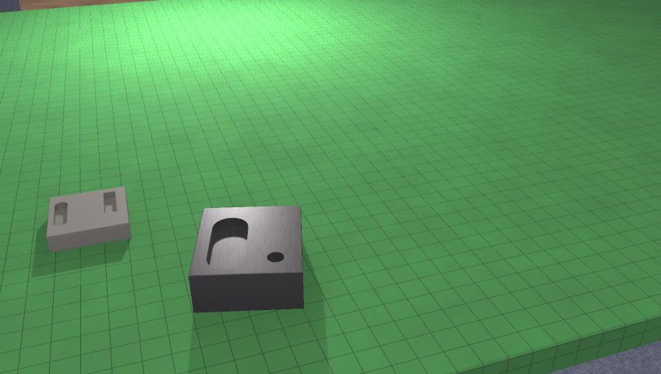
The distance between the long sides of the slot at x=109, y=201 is 11 mm.
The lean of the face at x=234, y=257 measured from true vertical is 90°.
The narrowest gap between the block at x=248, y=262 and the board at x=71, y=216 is 69 mm.
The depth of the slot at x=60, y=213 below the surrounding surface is 6 mm.
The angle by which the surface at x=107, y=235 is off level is 90°.
